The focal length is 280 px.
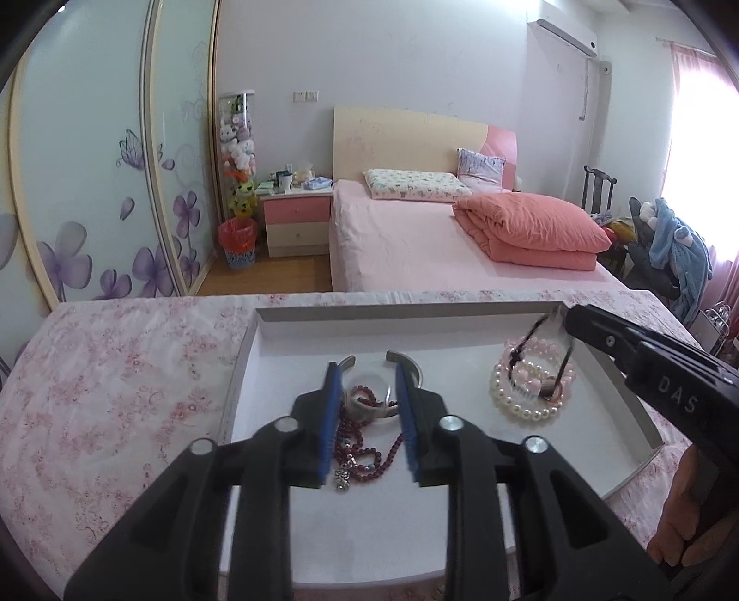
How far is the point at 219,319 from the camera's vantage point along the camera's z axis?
0.885ft

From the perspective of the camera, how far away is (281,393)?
0.669ft

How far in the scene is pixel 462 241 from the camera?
1.223m

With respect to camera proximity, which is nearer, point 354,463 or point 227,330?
point 354,463

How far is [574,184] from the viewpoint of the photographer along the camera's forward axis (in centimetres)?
221.2

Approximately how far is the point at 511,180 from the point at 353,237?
1677 mm

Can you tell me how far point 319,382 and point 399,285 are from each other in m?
0.725

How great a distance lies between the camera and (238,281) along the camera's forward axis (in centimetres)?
165.4

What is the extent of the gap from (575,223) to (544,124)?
1635 mm

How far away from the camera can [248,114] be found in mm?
1464

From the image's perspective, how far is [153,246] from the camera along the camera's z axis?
106.2 cm

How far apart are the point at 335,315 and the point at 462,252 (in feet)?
3.295

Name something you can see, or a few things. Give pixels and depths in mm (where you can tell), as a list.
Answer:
- small metal charm (343, 481): 151 mm
- floral cloth (116, 370)
- white tray (397, 309): 253 mm
- red beads (365, 451): 168 mm

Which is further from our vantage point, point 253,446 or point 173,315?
point 173,315

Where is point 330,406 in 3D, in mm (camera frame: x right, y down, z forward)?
(-13, 35, 90)

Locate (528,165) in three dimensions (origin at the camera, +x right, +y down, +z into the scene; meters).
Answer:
(1.451, -1.241, 2.070)

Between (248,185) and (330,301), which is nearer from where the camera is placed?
(330,301)

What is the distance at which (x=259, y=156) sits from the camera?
5.799 feet
